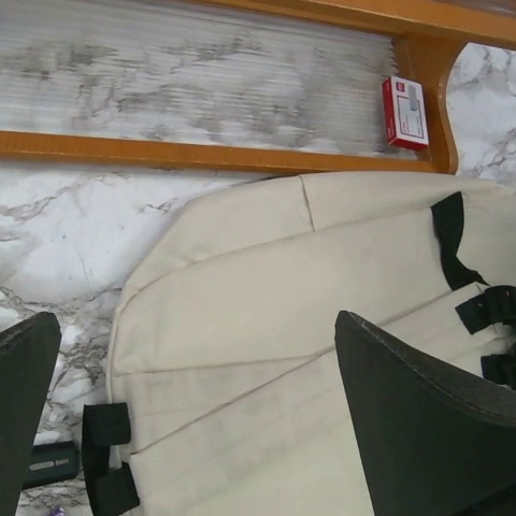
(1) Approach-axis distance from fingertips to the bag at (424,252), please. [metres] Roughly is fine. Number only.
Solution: 0.17
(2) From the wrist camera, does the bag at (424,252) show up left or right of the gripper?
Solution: right
